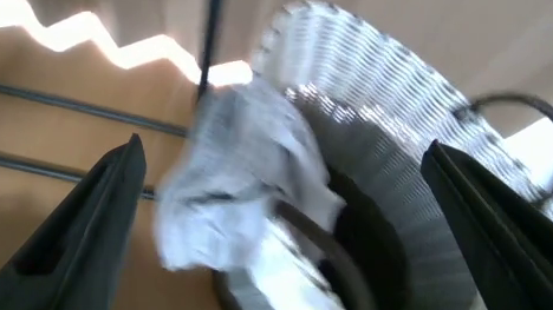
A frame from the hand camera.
Would you say the spot at pixel 345,1 lies more than 0.52 meters from where the camera is?
Yes
What depth would a depth sensor at the camera report for the spot at pixel 138,18, in metres?
Looks like 0.757 meters.
the spot at pixel 190,87 or the spot at pixel 142,266 nearer to camera
The spot at pixel 142,266 is the nearer one.
distance camera the spot at pixel 117,7
Measure in metres.
I'd estimate 0.729 meters.
